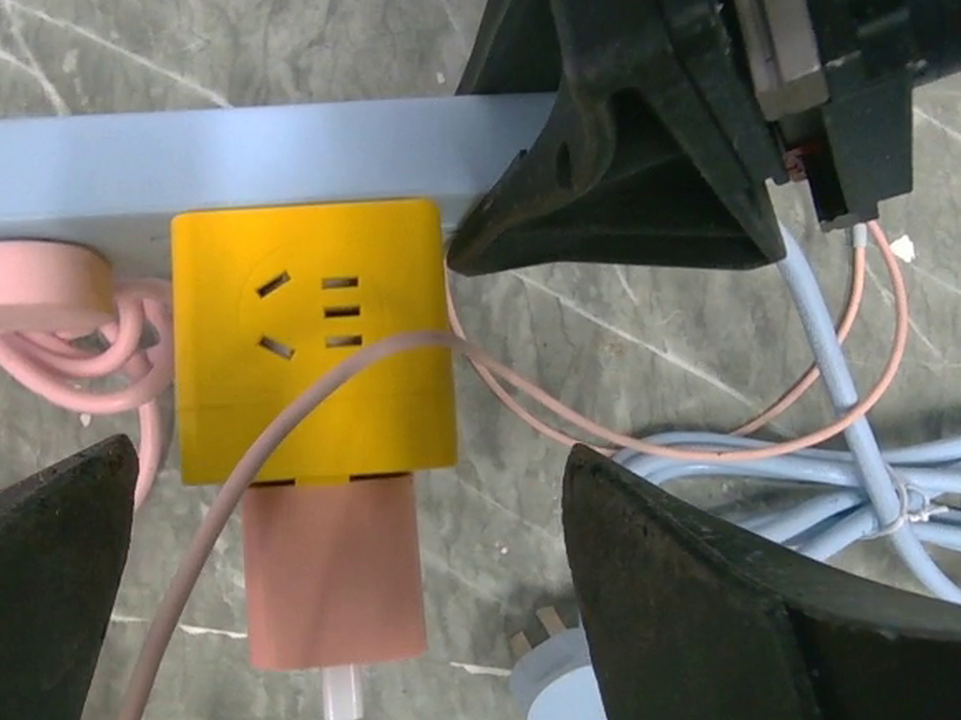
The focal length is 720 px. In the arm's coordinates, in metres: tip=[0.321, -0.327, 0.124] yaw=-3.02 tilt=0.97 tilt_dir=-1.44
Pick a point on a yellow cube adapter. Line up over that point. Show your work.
Yellow cube adapter: at (304, 279)
Going straight down, the gripper lands at: (348, 455)
Offset right in the picture ≈ -0.011 m
Offset up in the picture ≈ 0.037 m
Picture right, in the arm's axes = (cos(yaw), sin(yaw)) = (cos(-3.02), sin(-3.02)) = (-0.993, -0.121)
Picture up, in the arm's axes = (-sin(yaw), cos(yaw)) = (0.121, -0.993)
Move = offset right · picture right + offset up · picture up = -0.011 · (-0.993, -0.121) + 0.037 · (0.121, -0.993) = (0.015, -0.035) m
Target = tip + move = (0.321, -0.327) + (0.015, -0.035) = (0.336, -0.362) m
Length of the move = √(0.015² + (-0.035)²) = 0.038 m
Lined up before moving (within 0.02 m)? 0.038 ≥ 0.02, so no
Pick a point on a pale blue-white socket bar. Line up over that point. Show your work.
Pale blue-white socket bar: at (83, 180)
Going straight down, the gripper lands at: (348, 455)
Offset right in the picture ≈ -0.061 m
Offset up in the picture ≈ 0.060 m
Picture right, in the arm's axes = (cos(yaw), sin(yaw)) = (cos(-3.02), sin(-3.02)) = (-0.993, -0.121)
Picture up, in the arm's axes = (-sin(yaw), cos(yaw)) = (0.121, -0.993)
Move = offset right · picture right + offset up · picture up = -0.061 · (-0.993, -0.121) + 0.060 · (0.121, -0.993) = (0.068, -0.052) m
Target = tip + move = (0.321, -0.327) + (0.068, -0.052) = (0.389, -0.379) m
Length of the move = √(0.068² + (-0.052)²) = 0.086 m
Lined up before moving (within 0.02 m)? 0.086 ≥ 0.02, so no
